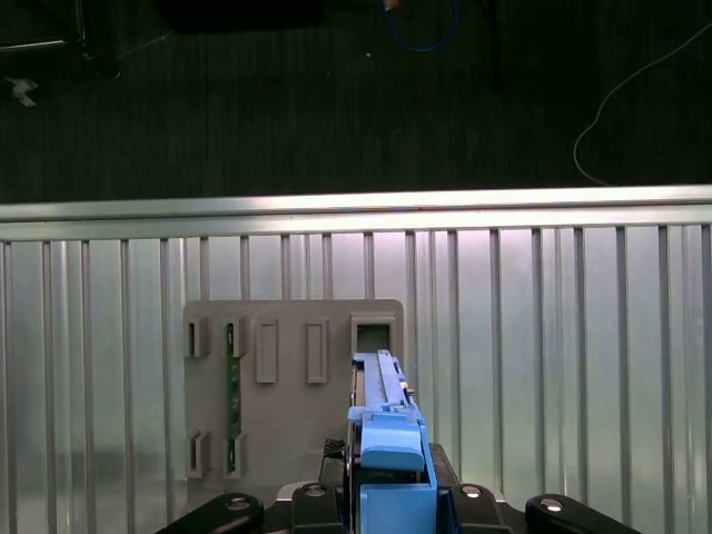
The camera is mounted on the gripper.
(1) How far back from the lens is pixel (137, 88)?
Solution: 123.9 cm.
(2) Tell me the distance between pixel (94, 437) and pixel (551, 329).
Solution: 45.5 cm.
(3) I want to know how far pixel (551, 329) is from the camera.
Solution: 41.6 cm.
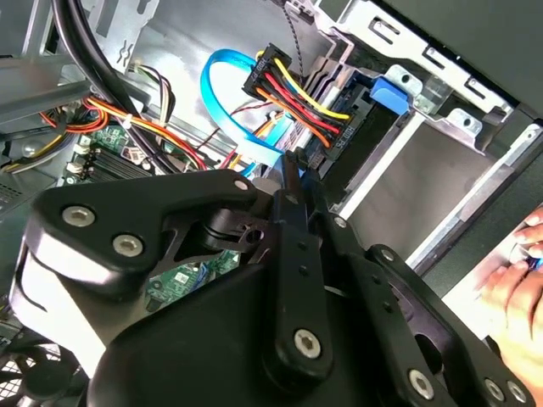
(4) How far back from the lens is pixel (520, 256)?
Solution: 36.4 cm.
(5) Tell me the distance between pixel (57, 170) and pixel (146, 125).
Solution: 17.6 cm.
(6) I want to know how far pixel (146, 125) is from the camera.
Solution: 21.3 cm.
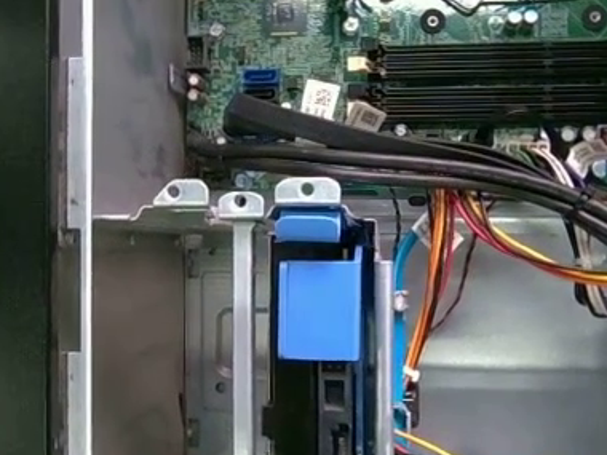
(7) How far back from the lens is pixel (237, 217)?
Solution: 16.9 cm.
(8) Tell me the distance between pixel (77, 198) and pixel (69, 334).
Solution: 3.5 cm.
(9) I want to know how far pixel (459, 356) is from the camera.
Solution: 31.5 cm.
